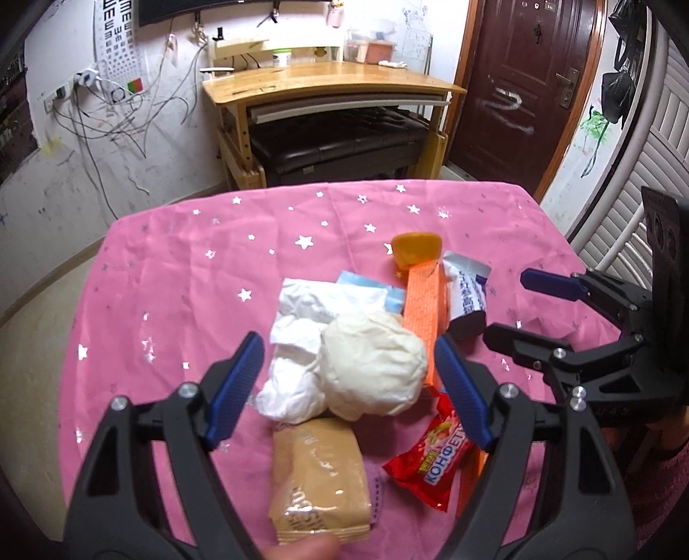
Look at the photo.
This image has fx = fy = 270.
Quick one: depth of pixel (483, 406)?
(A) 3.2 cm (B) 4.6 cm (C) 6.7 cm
C

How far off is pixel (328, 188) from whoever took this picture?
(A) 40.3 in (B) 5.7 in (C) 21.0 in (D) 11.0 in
D

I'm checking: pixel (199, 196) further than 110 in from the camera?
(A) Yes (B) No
B

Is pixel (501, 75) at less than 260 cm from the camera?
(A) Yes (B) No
A

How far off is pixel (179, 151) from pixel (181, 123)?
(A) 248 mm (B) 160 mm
B

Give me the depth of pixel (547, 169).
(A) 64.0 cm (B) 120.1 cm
B

